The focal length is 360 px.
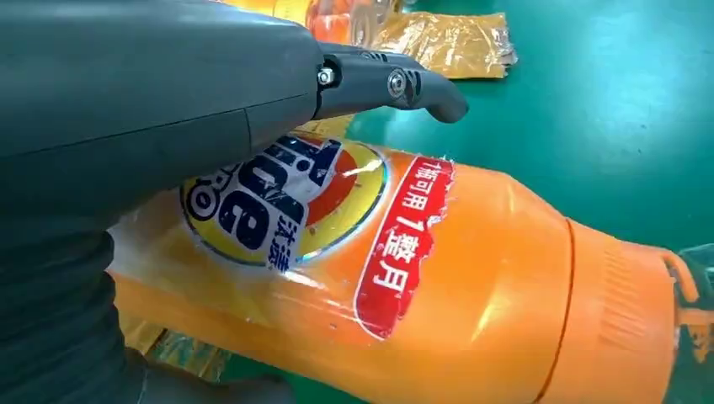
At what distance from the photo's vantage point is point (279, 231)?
10.0cm

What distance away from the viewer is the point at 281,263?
9.9 centimetres

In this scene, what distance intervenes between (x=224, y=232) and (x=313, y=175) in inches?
1.19

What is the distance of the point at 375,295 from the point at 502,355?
3.3 cm

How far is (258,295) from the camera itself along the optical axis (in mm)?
100

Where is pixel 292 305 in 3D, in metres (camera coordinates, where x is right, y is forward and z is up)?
(-0.019, 0.097, -0.027)

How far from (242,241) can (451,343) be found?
6.2cm

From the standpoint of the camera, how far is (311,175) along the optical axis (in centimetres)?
10.3

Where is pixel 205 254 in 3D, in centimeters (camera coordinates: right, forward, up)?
(-4.6, 10.5, -1.5)

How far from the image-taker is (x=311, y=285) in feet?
0.315

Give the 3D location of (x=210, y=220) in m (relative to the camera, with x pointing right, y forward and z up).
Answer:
(-0.044, 0.104, -0.005)

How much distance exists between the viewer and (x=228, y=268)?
10.3 centimetres

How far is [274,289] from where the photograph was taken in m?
0.099

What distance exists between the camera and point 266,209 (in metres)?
0.101

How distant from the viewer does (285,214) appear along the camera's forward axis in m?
0.100
